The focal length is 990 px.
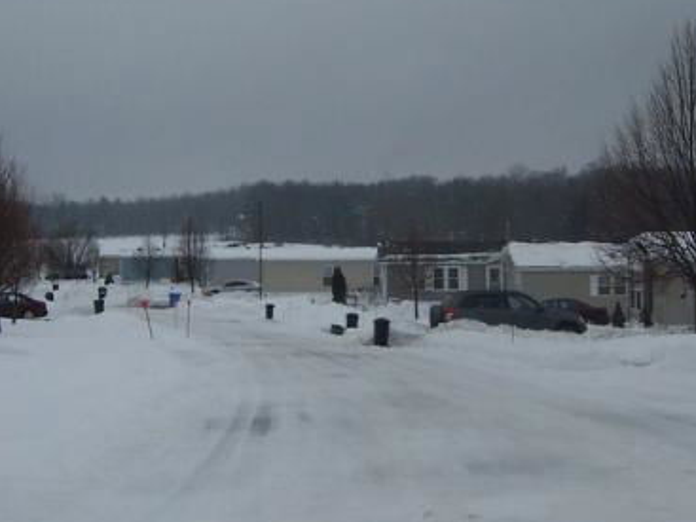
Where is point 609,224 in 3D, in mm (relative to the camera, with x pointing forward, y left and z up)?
(33646, -8899, 1224)

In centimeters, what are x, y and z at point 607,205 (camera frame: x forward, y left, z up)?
(3192, -838, 177)

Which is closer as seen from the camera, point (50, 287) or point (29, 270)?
point (29, 270)

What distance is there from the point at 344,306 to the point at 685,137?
2659 centimetres

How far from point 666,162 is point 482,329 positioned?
8274 millimetres

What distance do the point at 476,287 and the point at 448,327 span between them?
2400 cm

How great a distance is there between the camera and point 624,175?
27094 millimetres

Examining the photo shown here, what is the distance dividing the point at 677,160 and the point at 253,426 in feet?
54.4

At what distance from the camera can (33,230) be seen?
135 ft

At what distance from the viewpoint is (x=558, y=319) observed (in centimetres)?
3204

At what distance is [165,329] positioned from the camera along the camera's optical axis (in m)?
34.6

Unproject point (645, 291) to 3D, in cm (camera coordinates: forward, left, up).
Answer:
(4041, -1215, -124)

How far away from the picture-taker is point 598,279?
4634cm

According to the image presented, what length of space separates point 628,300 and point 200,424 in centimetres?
3545

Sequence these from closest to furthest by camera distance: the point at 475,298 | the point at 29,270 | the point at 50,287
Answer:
the point at 475,298, the point at 29,270, the point at 50,287

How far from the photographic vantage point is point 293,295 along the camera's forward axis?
243 ft

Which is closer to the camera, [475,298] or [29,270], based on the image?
[475,298]

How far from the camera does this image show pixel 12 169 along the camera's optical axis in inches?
1358

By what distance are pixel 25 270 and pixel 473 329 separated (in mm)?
17863

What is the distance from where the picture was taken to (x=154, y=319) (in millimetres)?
41715

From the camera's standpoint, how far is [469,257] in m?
56.0

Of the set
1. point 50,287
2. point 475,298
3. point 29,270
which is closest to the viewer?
point 475,298
